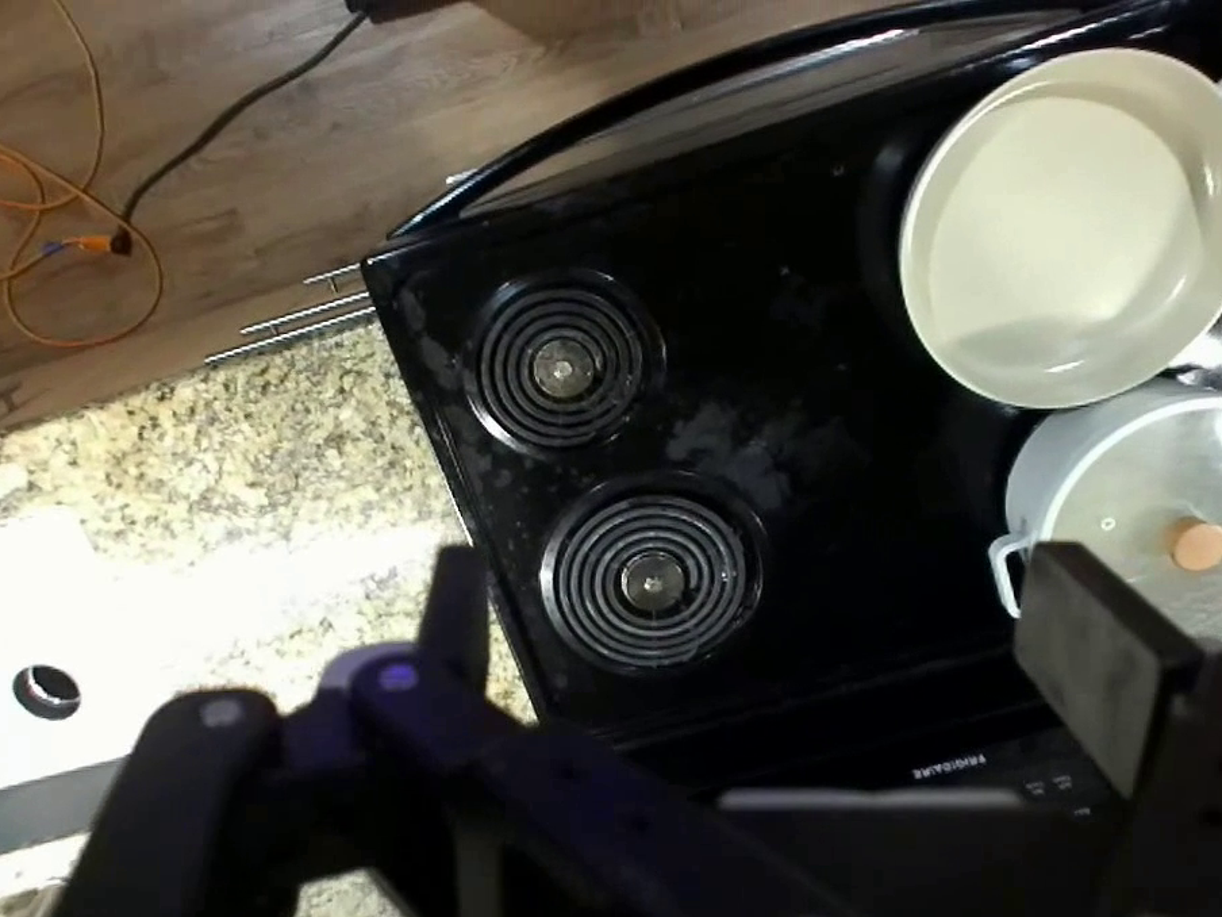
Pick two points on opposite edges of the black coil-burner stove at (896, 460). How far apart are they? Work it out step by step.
Physical span ≈ 55.7 cm
Edges: (792, 117), (959, 667)
Span in the image = √((959 - 792)² + (667 - 117)²) = 575 px
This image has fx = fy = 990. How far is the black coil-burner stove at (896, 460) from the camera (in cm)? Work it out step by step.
Distance = focal length × physical span / span in the image = 990 × 55.7 / 575 = 95.9 cm
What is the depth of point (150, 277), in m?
1.82
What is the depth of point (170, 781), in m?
0.10
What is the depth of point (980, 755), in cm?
89.1
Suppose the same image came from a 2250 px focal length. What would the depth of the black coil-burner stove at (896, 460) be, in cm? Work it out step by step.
Distance = focal length × physical span / span in the image = 2250 × 55.7 / 575 = 218.0 cm
